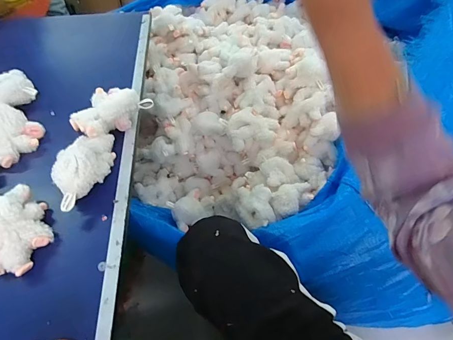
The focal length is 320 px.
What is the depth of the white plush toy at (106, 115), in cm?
56.8
